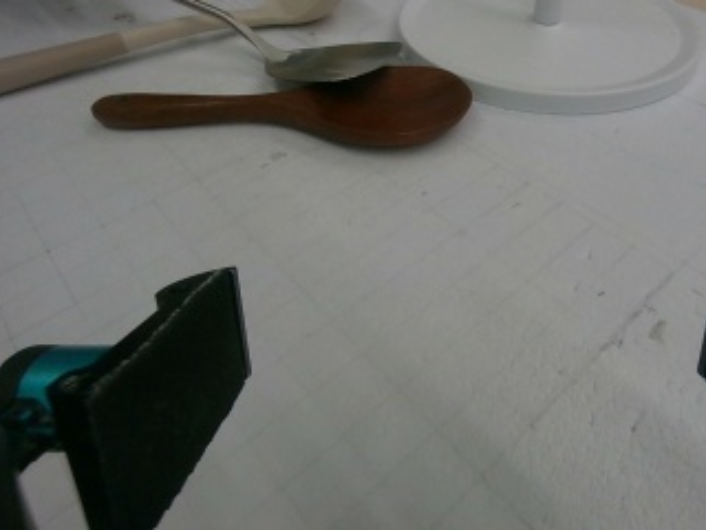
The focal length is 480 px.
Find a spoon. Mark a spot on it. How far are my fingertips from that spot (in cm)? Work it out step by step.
Where the fingertips would meet: at (460, 292), depth ≈ 11.2 cm
Spoon: at (393, 107), depth ≈ 26.7 cm
Ahead = object depth - fingertip depth = 26.7 - 11.2 = 15.5 cm
Right of the fingertips ≈ -2.5 cm
Down from the fingertips ≈ -9.4 cm
Straight-line distance = √(ahead² + right² + down²) = √(15.5² + (-2.5)² + (-9.4)²) = 18.3 cm
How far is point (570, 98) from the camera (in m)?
0.271
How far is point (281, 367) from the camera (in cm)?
17.4
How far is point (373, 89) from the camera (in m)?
0.277
